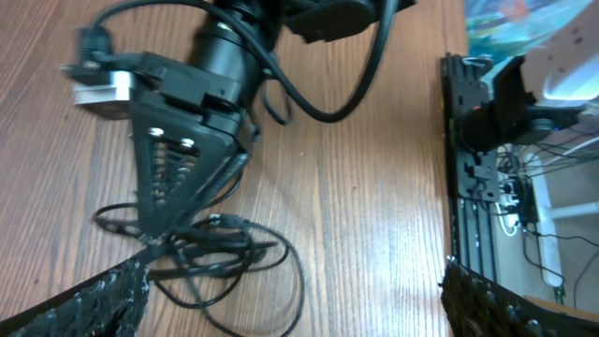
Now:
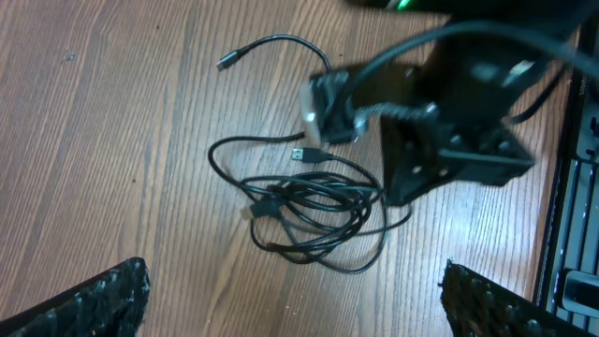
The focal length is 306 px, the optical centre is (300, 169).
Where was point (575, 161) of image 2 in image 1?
[460, 199]
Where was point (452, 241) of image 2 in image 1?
[377, 288]
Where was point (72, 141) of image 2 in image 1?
out of view
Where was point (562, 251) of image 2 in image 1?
hidden
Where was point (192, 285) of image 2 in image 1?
out of view
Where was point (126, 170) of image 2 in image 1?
[27, 270]
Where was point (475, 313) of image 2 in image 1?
on the gripper
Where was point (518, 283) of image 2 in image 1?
[440, 317]
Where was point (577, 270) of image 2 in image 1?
hidden
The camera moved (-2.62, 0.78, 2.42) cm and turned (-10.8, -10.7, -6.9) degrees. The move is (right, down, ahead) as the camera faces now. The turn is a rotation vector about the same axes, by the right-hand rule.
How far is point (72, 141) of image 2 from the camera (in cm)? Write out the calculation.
Same point in image 1: out of view, so can't triangulate
Depth ~ 34.4 cm
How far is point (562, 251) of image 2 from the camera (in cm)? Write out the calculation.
Same point in image 1: hidden, so can't triangulate
Depth ~ 35.1 cm
